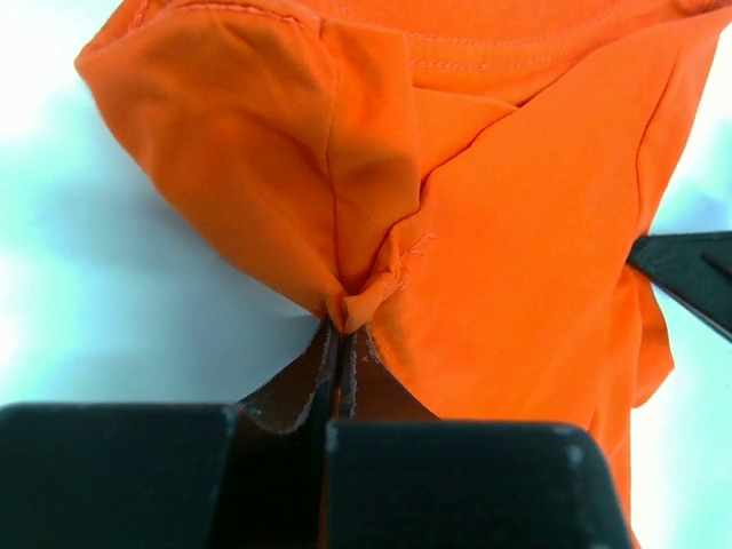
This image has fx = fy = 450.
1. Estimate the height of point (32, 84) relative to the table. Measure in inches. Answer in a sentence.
Relative to the table, the height of point (32, 84) is 0.0 inches.
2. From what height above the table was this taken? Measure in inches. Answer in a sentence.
The camera is 5.1 inches above the table.
